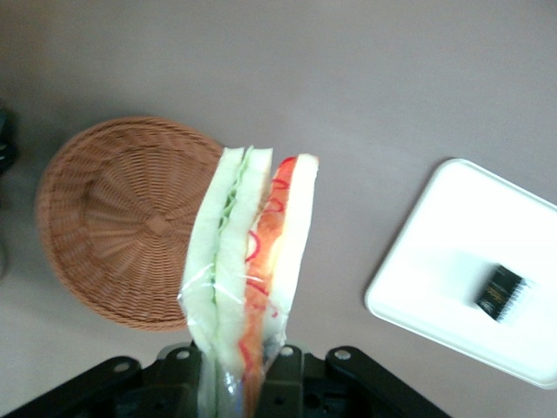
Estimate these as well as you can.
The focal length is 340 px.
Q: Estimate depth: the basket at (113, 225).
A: It's about 19.0 in away.
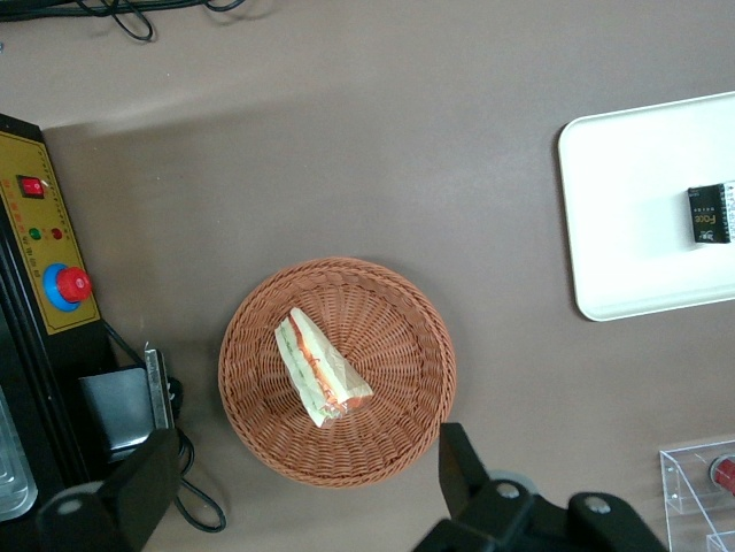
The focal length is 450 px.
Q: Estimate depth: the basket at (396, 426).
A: It's about 23.4 in away.
